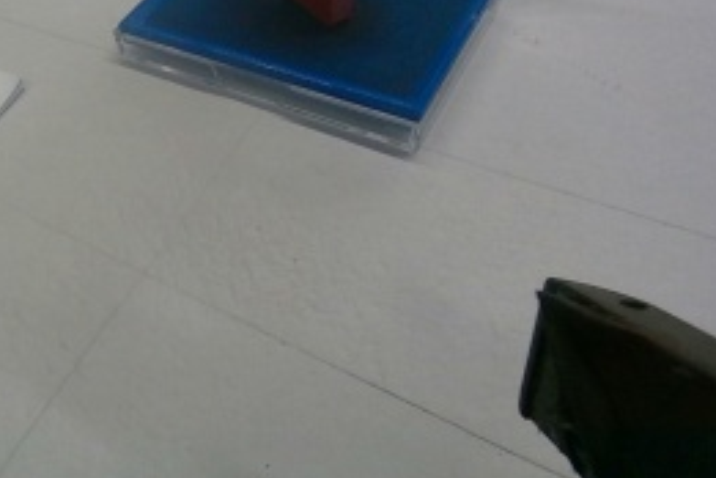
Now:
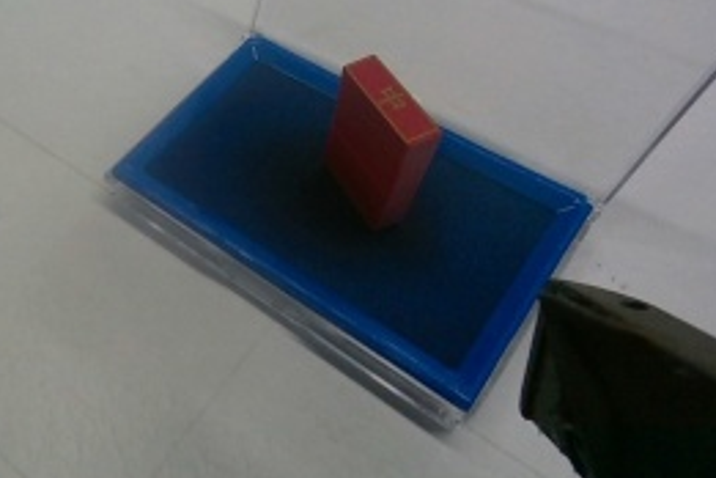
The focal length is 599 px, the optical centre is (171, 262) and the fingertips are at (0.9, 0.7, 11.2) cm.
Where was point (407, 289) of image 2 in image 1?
[361, 56]
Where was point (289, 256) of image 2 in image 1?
[267, 53]
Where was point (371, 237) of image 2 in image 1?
[330, 33]
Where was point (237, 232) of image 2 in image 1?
[224, 47]
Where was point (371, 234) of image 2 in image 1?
[329, 31]
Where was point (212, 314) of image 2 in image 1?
[214, 115]
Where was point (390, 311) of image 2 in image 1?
[351, 71]
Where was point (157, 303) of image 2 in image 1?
[169, 116]
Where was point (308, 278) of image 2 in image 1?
[284, 63]
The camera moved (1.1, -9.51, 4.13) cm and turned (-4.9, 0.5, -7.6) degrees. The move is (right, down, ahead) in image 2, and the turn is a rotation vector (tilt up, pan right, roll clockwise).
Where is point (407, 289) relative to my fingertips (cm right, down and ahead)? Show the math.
In image 1: (361, 56)
Lens distortion: small
Corrected for the turn = (361, 56) rotated by (4.9, -0.5, 7.6) degrees = (391, 26)
Parallax in y = 26 − 289 = -263 px
Pixels from centre = 26 − 262 = -236 px
Depth = (focal length × move down − pixels from centre × move ahead) / parallax = (599 × (-9.51) − (-236) × 4.13) / (-263) = (-5696.49 − (-974.68)) / (-263) = -4721.81 / (-263) = 18.0 cm
Right of the camera = (x − centre x) × depth / focal length = (407 − 171) × 18.0 / 599 = 7.1 cm
Down from the camera = (y − centre y) × depth / focal length = (289 − 262) × 18.0 / 599 = 0.8 cm
From the fingertips = (right, down, depth) − fingertips = (7.1, 0.8, 18.0) − (0.9, 0.7, 11.2) = (6.2, 0.1, 6.8) cm
Would closing now pinch that exact spot? no
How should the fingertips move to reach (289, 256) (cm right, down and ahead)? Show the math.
In image 1: (267, 53)
Lens distortion: small
Corrected for the turn = (267, 53) rotated by (4.9, -0.5, 7.6) degrees = (296, 9)
Parallax in y = 9 − 256 = -247 px
Pixels from centre = 9 − 262 = -253 px
Depth = (focal length × move down − pixels from centre × move ahead) / parallax = (599 × (-9.51) − (-253) × 4.13) / (-247) = (-5696.49 − (-1044.89)) / (-247) = -4651.6 / (-247) = 18.8 cm
Right of the camera = (x − centre x) × depth / focal length = (289 − 171) × 18.8 / 599 = 3.7 cm
Down from the camera = (y − centre y) × depth / focal length = (256 − 262) × 18.8 / 599 = -0.2 cm
From the fingertips = (right, down, depth) − fingertips = (3.7, -0.2, 18.8) − (0.9, 0.7, 11.2) = (2.8, -0.9, 7.6) cm
Would closing now pinch that exact spot? no
